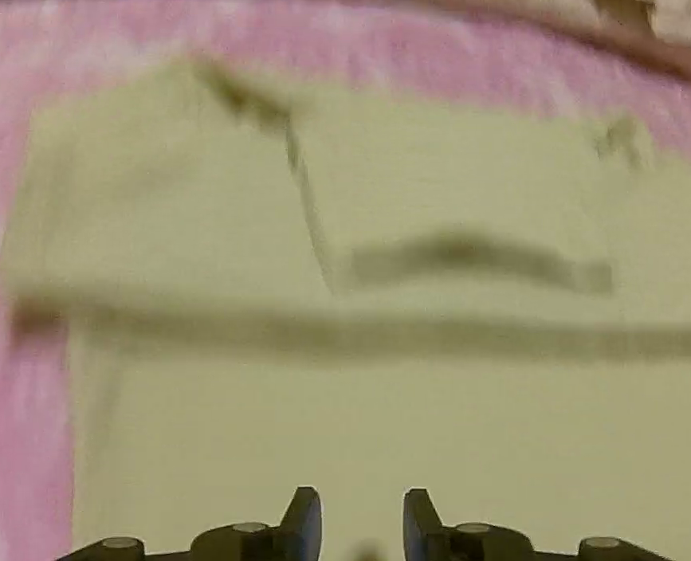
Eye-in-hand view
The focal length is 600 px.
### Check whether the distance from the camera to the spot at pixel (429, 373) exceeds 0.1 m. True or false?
true

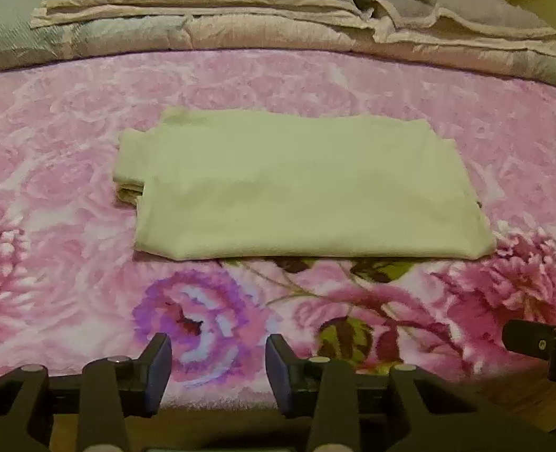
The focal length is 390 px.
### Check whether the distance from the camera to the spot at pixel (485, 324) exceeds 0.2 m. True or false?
true

